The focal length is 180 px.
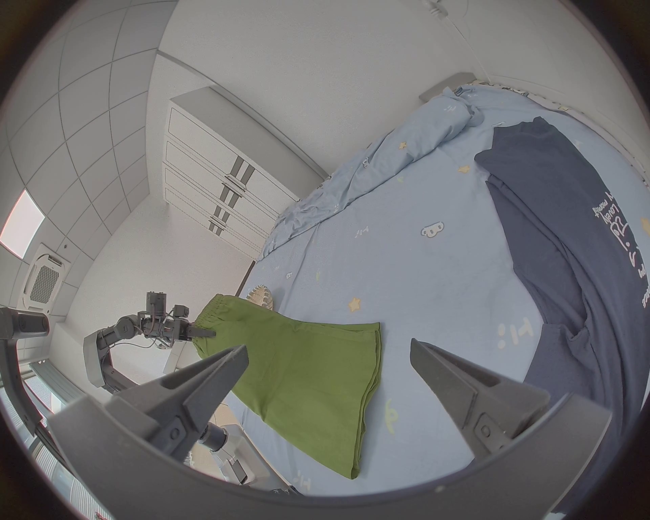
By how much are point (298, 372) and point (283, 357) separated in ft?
0.201

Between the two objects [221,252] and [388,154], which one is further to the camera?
[221,252]

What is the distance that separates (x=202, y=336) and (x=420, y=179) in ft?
2.380

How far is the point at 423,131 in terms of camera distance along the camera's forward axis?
46.9 cm

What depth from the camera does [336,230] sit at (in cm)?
67.7

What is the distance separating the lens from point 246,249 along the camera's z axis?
8.160 ft

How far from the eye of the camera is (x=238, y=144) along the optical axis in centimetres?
119.3

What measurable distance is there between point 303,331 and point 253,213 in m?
1.676

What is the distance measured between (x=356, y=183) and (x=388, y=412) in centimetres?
72.7

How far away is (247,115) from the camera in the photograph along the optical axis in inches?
52.43

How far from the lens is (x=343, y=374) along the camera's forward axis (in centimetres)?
29.2

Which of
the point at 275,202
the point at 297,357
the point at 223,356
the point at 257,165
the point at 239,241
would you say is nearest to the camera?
the point at 223,356

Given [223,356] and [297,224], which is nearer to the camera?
[223,356]

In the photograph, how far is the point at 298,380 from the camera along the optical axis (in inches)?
13.48

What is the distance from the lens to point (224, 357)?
0.233 feet

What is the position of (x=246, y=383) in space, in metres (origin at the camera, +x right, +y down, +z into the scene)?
(-0.183, 0.288, 0.341)

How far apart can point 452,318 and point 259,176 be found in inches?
63.09

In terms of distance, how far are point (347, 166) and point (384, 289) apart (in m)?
0.729

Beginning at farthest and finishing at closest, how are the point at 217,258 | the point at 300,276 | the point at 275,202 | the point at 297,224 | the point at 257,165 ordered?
the point at 217,258 > the point at 275,202 > the point at 257,165 > the point at 297,224 > the point at 300,276

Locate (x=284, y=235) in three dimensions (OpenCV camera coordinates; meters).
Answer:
(-0.252, -0.161, 1.105)

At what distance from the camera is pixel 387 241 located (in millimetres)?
424

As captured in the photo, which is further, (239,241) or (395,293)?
(239,241)

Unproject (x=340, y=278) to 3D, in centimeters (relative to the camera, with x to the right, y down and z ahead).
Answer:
(4.5, 4.9, 48.7)
